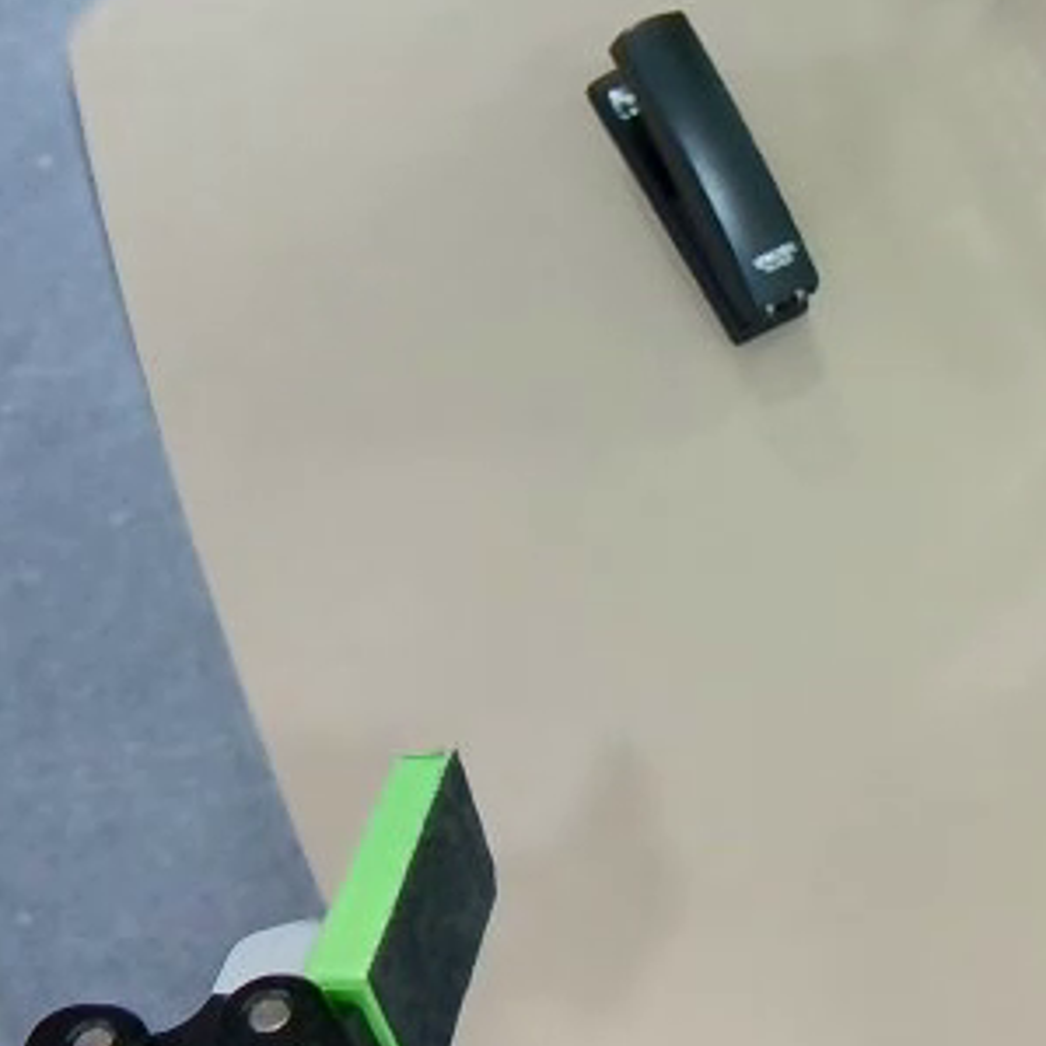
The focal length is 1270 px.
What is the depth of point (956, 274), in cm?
49.5
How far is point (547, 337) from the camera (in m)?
0.457
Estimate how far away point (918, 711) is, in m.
0.441
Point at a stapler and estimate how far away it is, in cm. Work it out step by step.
Pixel: (711, 173)
Edges: (621, 31), (792, 321)
Apparent size = √((792 - 621)² + (321 - 31)²) = 337 px
Real size ≈ 12.0 cm
Depth = focal length × real size / apparent size = 1270 × 12.0 / 337 = 45.2 cm
